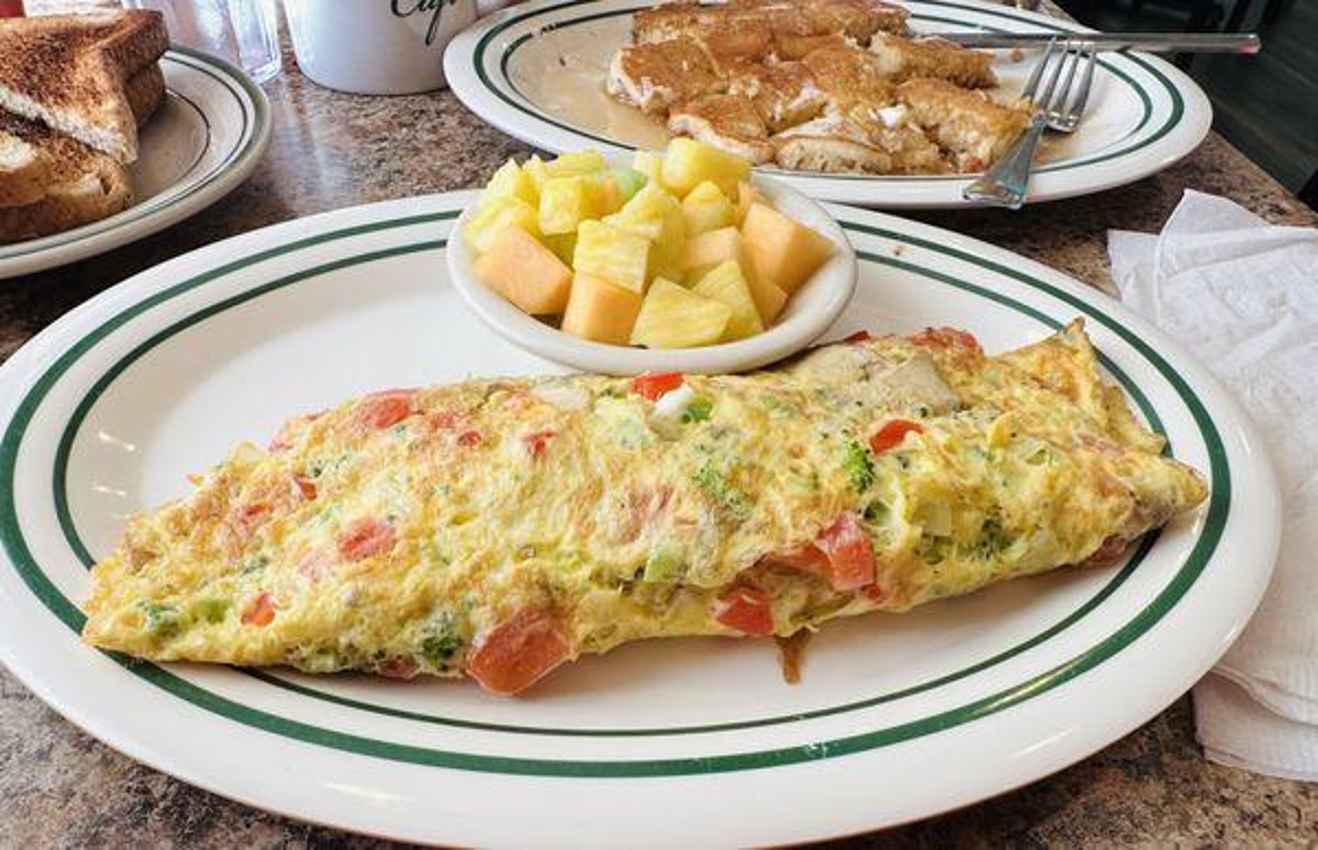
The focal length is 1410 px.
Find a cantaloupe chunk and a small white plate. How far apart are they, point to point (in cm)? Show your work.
Cantaloupe chunk: at (526, 273), depth: about 39.0 cm
Small white plate: at (688, 361), depth: about 37.5 cm
Gap across the image: about 5.1 cm
Depth gap = 39.0 - 37.5 = 1.5 cm
Distance = sqrt(gap across the image^2 + depth gap^2) = sqrt(5.1^2 + 1.5^2) = 5.3 cm
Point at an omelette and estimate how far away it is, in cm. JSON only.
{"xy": [638, 515], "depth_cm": 30.9}
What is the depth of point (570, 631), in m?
0.304
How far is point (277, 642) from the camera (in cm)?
29.5
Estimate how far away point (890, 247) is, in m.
0.454
